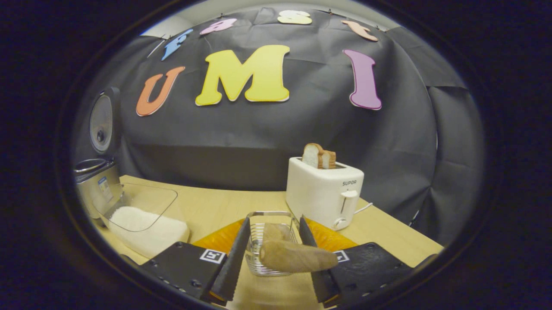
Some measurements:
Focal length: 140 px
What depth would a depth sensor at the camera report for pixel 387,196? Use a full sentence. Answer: Measured from the camera, pixel 387,196 is 460mm away.
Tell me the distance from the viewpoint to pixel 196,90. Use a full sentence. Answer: The range from the camera to pixel 196,90 is 409mm.
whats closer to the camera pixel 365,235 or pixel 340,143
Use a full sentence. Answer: Between pixel 365,235 and pixel 340,143, the one closer to the camera is pixel 365,235.
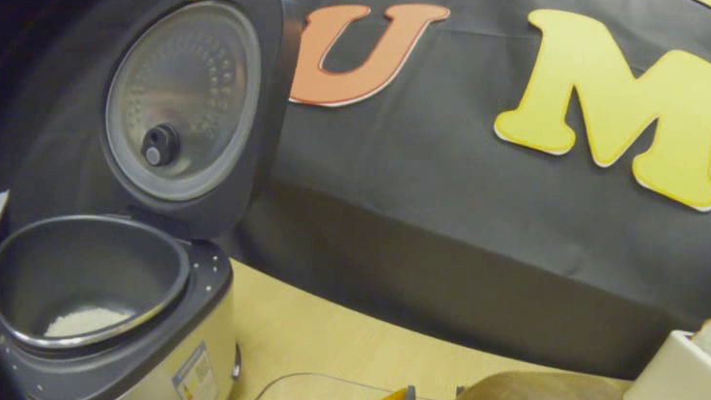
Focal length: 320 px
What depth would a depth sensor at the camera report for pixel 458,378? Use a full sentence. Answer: Measured from the camera, pixel 458,378 is 333mm away.
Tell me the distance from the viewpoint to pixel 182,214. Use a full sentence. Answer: The range from the camera to pixel 182,214 is 260mm.
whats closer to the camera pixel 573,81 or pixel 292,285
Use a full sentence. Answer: Between pixel 573,81 and pixel 292,285, the one closer to the camera is pixel 573,81.
